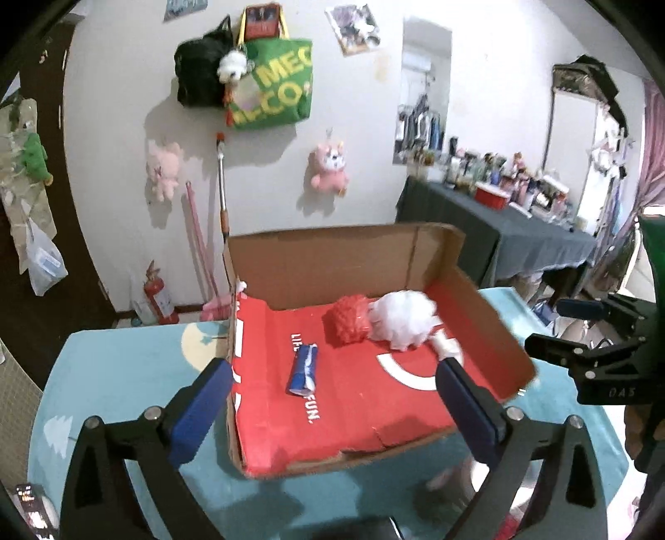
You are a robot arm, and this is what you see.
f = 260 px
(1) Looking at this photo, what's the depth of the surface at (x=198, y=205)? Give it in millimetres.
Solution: 1045 millimetres.
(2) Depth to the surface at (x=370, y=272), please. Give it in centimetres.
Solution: 40.5 centimetres.
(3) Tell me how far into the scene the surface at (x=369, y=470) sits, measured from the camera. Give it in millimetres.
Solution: 219 millimetres.
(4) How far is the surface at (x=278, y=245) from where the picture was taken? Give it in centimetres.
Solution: 34.0 centimetres.
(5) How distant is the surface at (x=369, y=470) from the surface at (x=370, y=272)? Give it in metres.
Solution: 0.288 metres.
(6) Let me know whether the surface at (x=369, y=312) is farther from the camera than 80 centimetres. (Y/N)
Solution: N.
